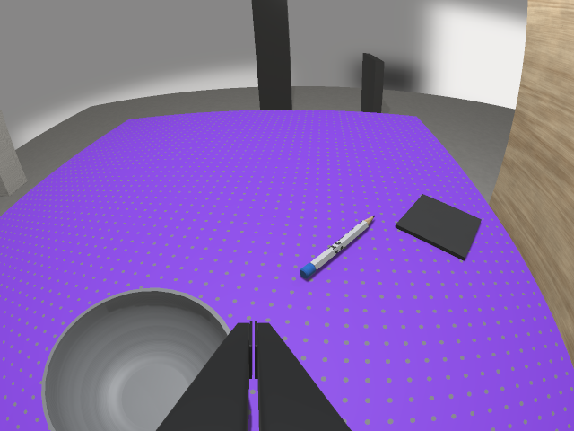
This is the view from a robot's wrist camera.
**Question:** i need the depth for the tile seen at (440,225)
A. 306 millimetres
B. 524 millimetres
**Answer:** A

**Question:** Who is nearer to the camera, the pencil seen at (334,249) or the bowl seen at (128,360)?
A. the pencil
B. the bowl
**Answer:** B

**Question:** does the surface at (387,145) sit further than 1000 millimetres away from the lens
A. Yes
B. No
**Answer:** B

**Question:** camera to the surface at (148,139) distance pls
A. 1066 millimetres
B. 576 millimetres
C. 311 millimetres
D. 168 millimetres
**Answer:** B

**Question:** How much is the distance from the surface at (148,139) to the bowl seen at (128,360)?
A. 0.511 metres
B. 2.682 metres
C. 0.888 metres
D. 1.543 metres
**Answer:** A

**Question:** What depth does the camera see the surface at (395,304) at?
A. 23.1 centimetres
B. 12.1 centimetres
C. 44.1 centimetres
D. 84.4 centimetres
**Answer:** A

